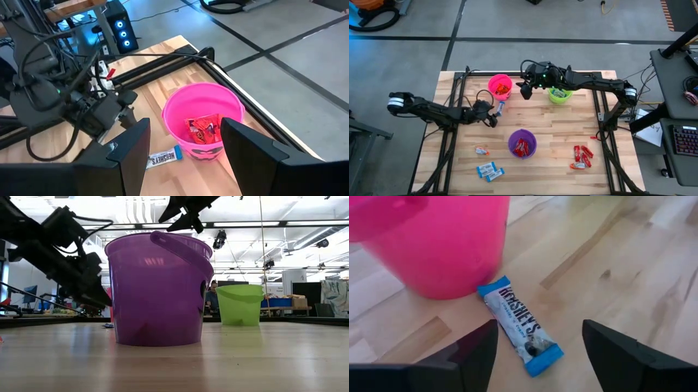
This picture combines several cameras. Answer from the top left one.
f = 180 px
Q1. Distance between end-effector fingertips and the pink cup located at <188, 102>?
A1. Approx. 0.296 m

